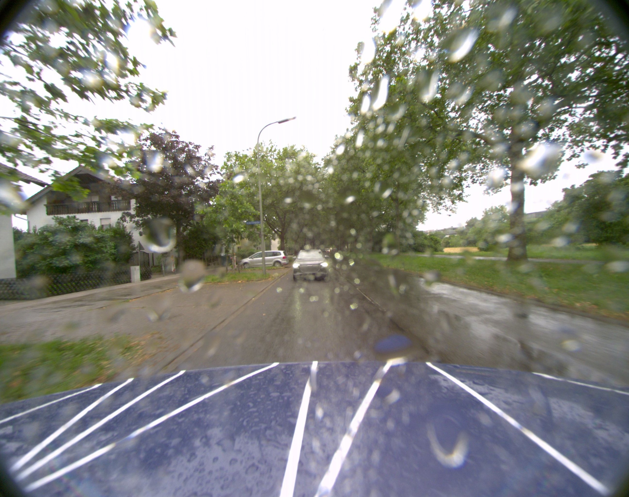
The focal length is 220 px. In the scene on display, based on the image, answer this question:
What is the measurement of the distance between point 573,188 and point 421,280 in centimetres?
2355

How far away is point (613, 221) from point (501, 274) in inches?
813

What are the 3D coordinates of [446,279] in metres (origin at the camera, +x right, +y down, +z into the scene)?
(5.80, 1.28, 9.83)

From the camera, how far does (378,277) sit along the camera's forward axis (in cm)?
1252

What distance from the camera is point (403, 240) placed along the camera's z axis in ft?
160

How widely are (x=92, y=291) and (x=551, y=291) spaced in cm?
1855

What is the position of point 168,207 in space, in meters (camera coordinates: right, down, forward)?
(-12.94, -3.80, 19.44)

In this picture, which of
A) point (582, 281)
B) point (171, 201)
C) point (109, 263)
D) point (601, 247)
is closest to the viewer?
point (582, 281)

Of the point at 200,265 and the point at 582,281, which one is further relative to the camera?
the point at 200,265

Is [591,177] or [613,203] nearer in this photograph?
[613,203]

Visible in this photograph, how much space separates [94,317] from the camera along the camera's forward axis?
6385 mm

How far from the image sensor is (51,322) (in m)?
5.93

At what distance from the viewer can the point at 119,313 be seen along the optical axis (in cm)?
660

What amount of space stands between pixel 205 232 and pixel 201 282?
40.5ft

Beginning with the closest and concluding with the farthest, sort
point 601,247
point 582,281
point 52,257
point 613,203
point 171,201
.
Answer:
point 582,281 < point 52,257 < point 171,201 < point 613,203 < point 601,247

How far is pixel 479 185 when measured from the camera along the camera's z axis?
15327mm

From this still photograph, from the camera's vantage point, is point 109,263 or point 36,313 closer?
point 36,313

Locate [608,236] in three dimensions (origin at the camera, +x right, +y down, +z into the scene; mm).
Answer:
(25707, -1308, 19401)

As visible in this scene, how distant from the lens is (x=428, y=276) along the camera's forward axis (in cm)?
1125

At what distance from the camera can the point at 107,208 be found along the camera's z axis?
76.2 ft

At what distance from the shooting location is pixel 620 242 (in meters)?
19.1

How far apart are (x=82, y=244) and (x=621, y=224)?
37.2 m

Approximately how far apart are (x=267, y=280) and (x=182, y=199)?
12766 millimetres
